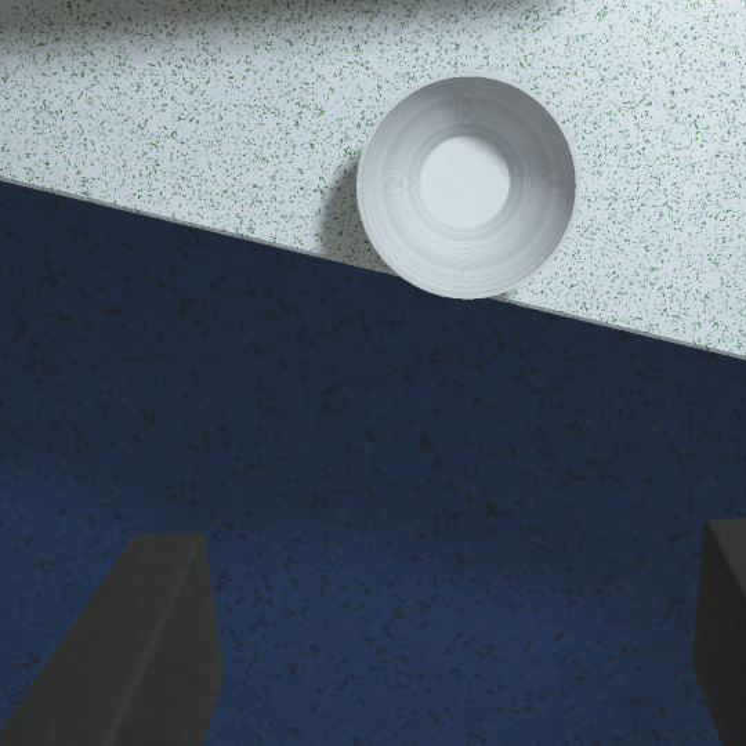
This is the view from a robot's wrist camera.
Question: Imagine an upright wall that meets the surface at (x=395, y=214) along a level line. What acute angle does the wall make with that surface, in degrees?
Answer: 33

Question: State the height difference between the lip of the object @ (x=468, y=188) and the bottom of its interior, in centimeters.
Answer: 3.6

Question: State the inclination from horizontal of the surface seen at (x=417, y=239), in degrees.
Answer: 56

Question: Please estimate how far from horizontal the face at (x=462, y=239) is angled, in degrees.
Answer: 53

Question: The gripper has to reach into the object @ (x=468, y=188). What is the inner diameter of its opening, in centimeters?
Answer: 7.9

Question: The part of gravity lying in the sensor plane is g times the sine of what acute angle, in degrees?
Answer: 16

